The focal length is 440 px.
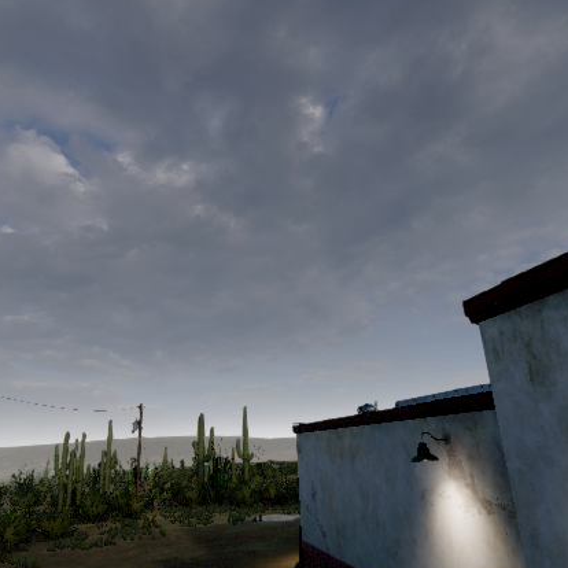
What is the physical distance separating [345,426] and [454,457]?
13.5ft

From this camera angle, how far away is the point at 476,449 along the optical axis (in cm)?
665

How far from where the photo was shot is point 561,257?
3.60m

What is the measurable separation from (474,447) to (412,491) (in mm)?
2088

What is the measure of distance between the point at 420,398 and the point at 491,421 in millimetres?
6984

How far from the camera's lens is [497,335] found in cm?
433

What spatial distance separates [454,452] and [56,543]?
22.3 meters

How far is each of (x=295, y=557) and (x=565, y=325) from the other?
1490 cm

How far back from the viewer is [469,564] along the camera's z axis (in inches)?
261

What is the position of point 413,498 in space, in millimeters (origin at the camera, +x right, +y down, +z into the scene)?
(2470, 4088, 8118)

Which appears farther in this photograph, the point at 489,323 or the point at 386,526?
the point at 386,526

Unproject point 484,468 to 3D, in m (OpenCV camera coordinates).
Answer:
(3.05, 2.81, 6.46)

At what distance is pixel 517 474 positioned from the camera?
3976 mm

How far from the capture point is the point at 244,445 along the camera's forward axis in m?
56.6

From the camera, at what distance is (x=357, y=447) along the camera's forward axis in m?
10.4

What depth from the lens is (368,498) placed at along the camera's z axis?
9.74 m

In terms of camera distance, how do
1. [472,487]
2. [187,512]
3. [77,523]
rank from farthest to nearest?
[187,512], [77,523], [472,487]

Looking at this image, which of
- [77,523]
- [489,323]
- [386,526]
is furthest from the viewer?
[77,523]

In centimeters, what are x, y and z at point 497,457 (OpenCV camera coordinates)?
(313, 256, 624)

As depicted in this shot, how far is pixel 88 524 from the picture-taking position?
29.6 meters

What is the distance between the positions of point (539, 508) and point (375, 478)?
6.23 m

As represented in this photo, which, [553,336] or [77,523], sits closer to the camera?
[553,336]
